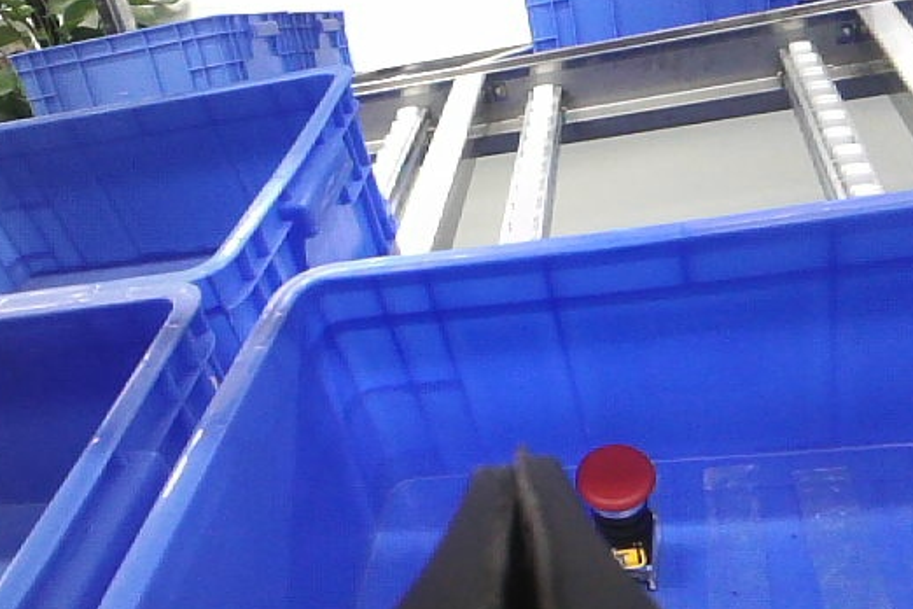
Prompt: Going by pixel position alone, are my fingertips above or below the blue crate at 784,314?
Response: below

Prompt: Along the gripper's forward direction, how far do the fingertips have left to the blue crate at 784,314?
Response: 12.4 inches

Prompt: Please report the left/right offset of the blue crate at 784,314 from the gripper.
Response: right 5.5 inches

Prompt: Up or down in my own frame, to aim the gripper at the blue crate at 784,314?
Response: down

